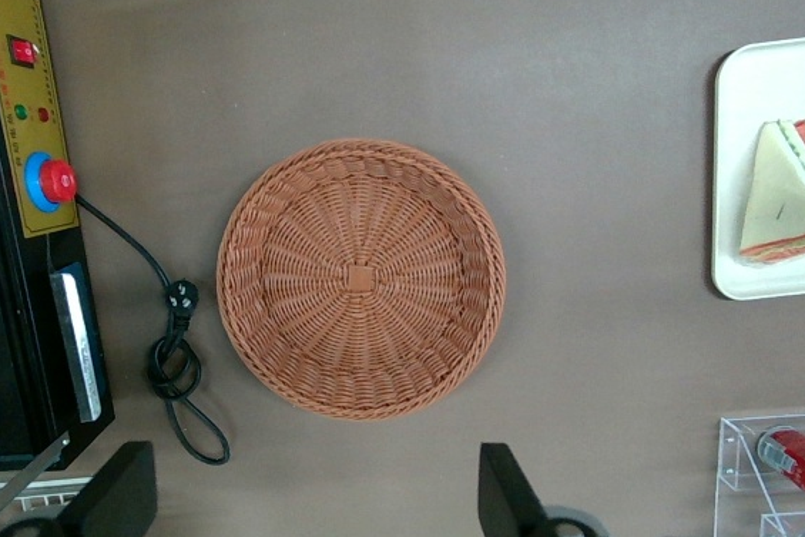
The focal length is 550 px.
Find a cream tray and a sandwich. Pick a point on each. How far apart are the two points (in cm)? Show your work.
Cream tray: pixel (758, 83), depth ≈ 56.1 cm
Sandwich: pixel (775, 197), depth ≈ 54.4 cm
Offset in the image plane ≈ 11.9 cm
Depth offset = 56.1 - 54.4 = 1.7 cm
Total distance = √(offset in the image plane² + depth offset²) = √(11.9² + 1.7²) = 12.0 cm
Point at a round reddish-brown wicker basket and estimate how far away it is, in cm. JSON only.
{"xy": [359, 277], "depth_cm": 59.7}
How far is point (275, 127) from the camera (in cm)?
58.3
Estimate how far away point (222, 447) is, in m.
0.66
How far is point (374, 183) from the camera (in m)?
0.57
